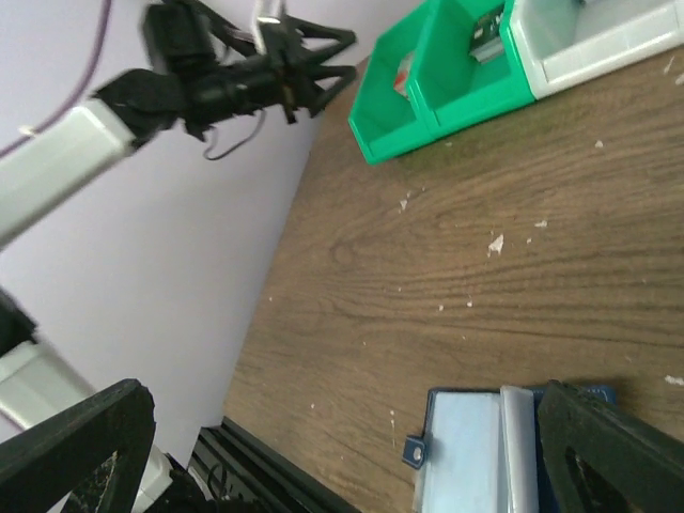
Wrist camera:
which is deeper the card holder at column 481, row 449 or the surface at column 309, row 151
The surface at column 309, row 151
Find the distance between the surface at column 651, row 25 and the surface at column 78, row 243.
About 0.756 metres
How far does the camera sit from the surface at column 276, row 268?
About 0.760 metres
